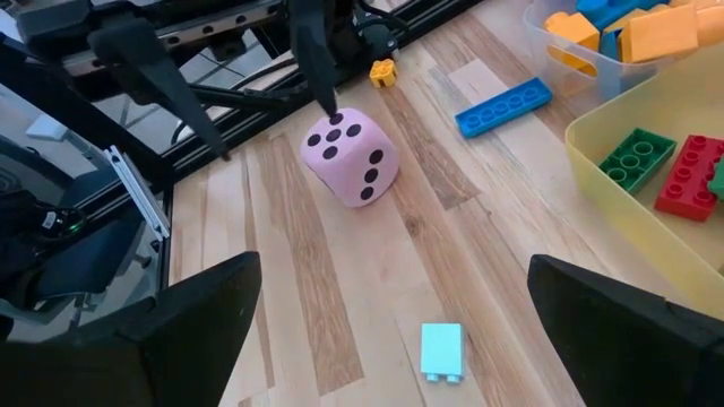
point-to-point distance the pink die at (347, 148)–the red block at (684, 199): 11 inches.
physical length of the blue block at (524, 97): 4 inches.
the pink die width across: 4 inches.
